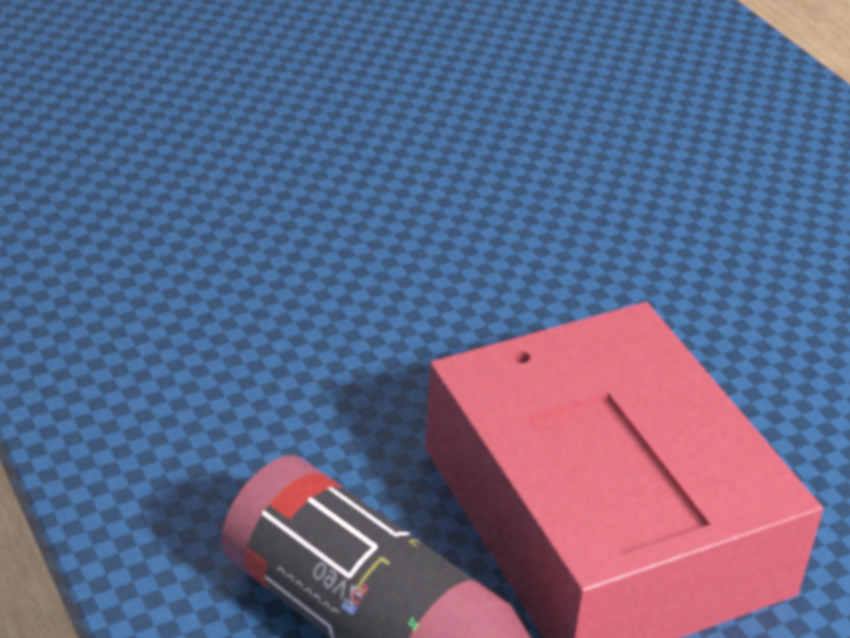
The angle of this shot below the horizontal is 41 deg.
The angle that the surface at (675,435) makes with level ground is 0 deg.
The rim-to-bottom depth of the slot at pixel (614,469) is 0.4 centimeters.
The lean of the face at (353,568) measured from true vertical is 61 deg.
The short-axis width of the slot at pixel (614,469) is 4.3 centimeters.
